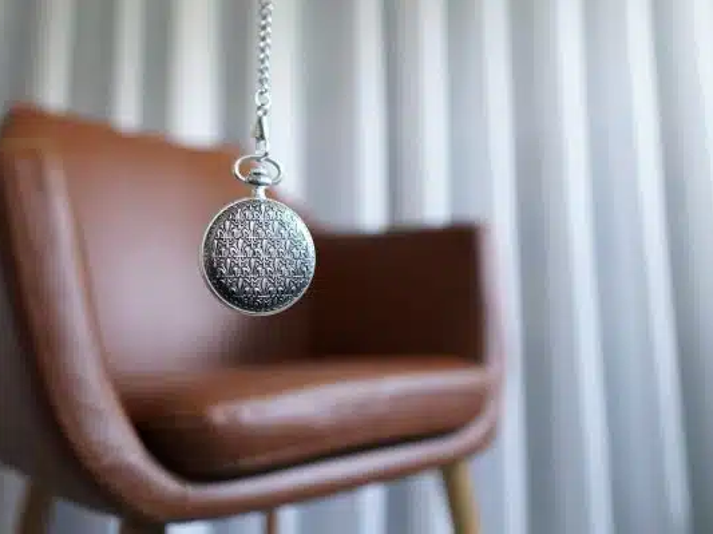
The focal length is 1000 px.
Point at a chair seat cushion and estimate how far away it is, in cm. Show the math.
Location: (304, 410)
Opposite edges: (141, 431), (486, 388)
Size in pixels = √((486 − 141)² + (431 − 388)²) = 348 px
Physical size ≈ 42.2 cm
Distance from the camera = focal length × physical size / size in pixels = 1000 × 42.2 / 348 = 121.3 cm
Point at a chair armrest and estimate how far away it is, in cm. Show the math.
Location: (401, 292)
Opposite edges: (312, 299), (487, 287)
Size in pixels = √((487 − 312)² + (299 − 287)²) = 175 px
Physical size ≈ 29.7 cm
Distance from the camera = focal length × physical size / size in pixels = 1000 × 29.7 / 175 = 169.7 cm
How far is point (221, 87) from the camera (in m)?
2.158
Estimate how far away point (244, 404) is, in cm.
114.9
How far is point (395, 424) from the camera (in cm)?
130.4
